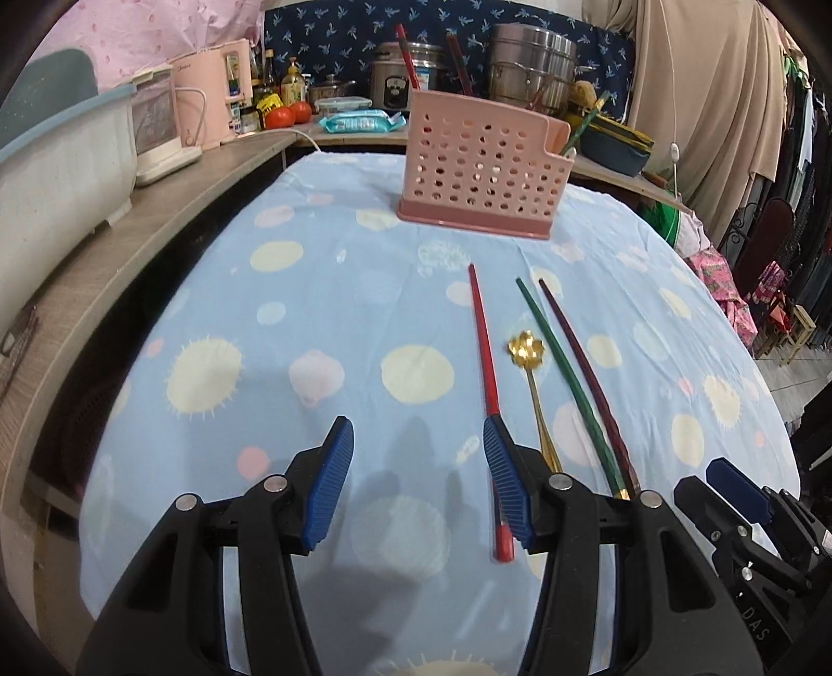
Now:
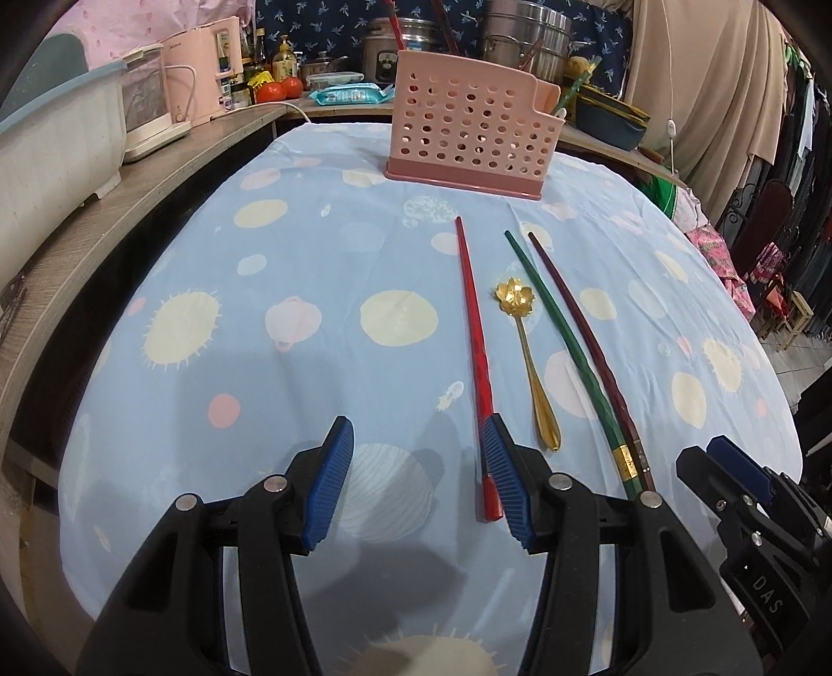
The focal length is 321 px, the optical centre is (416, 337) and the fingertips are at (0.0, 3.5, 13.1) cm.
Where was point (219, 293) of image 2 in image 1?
[240, 342]
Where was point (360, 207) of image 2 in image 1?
[375, 252]
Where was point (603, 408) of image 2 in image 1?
[606, 456]
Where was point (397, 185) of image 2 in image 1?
[410, 228]
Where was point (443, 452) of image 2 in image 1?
[460, 502]
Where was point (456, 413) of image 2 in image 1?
[473, 467]
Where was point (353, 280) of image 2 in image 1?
[372, 333]
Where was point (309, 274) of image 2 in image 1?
[329, 327]
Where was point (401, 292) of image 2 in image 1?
[419, 347]
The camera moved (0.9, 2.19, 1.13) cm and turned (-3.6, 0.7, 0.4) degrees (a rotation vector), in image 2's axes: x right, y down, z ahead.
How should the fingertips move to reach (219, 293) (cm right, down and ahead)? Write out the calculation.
Same point in image 1: (240, 342)
Lens distortion: too large to triangulate
Depth by eye ≈ 19.1 cm
Right of the camera ≈ -13.8 cm
Down from the camera ≈ -3.1 cm
Offset = (right, down, depth) − fingertips = (-13.8, -3.1, 19.1) − (0.0, 3.5, 13.1) = (-13.8, -6.6, 6.0) cm
Between the fingers? no
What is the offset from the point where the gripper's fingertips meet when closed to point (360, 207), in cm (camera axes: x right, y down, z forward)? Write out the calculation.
Same point in image 1: (375, 252)
Lens distortion: too large to triangulate
Depth by eye ≈ 27.0 cm
Right of the camera ≈ -5.1 cm
Down from the camera ≈ -11.8 cm
Offset = (right, down, depth) − fingertips = (-5.1, -11.8, 27.0) − (0.0, 3.5, 13.1) = (-5.1, -15.3, 13.9) cm
Between the fingers? no
